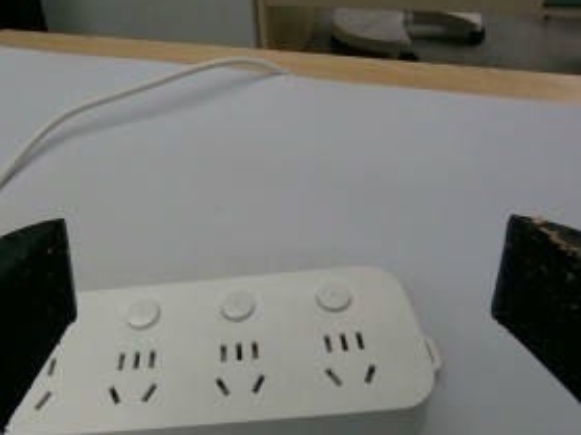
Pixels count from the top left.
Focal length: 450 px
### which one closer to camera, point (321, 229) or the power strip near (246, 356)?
power strip near (246, 356)

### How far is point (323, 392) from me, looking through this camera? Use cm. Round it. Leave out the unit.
17

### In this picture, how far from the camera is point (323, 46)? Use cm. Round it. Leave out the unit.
188

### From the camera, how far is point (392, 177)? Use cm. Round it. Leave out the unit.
31

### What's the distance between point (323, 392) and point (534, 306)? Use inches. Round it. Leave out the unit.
4

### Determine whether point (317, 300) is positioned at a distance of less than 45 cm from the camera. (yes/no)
yes

